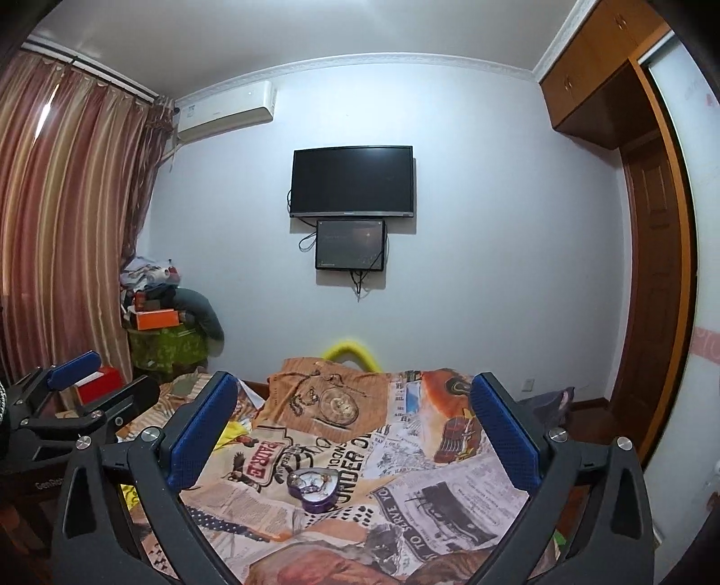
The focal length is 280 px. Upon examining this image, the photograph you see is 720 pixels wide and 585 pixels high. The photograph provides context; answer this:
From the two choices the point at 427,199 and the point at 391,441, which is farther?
the point at 427,199

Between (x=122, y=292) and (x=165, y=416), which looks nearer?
(x=165, y=416)

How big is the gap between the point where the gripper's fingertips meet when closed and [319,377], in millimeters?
766

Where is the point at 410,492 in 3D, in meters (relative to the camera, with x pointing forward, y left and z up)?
(0.386, -0.103, -0.335)

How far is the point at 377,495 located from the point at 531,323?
5.119ft

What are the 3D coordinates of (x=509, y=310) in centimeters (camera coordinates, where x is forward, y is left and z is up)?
(149.8, -96.6, -7.8)

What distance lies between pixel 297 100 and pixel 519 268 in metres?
1.853

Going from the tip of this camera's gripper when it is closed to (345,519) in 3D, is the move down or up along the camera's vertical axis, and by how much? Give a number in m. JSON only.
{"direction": "down", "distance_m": 0.296}

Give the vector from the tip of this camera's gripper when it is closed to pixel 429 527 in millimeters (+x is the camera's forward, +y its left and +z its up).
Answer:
(167, -115, -304)

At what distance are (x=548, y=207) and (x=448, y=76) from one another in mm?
1117

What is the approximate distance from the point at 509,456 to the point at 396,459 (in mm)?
512

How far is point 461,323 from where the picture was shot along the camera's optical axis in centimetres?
155.6

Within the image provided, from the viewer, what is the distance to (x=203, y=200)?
175.0 centimetres

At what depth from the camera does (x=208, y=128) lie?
1629 millimetres

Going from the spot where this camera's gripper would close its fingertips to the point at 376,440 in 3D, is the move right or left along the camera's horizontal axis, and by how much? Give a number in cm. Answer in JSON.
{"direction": "right", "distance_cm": 5.9}

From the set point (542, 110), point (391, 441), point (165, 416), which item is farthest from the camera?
point (542, 110)

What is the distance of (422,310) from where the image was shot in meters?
1.585

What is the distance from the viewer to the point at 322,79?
1519 mm

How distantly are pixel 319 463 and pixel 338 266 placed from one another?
1.175 metres

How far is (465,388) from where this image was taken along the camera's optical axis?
83.2 centimetres

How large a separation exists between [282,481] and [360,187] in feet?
4.766

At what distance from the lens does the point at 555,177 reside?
1.346m

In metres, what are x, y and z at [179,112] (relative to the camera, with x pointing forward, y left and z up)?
(1.711, 1.533, 1.653)

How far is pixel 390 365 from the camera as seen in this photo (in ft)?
5.417

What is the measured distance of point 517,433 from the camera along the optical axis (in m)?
0.078

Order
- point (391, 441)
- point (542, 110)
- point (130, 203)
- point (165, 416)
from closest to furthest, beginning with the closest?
point (391, 441)
point (165, 416)
point (542, 110)
point (130, 203)

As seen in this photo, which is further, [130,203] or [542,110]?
[130,203]
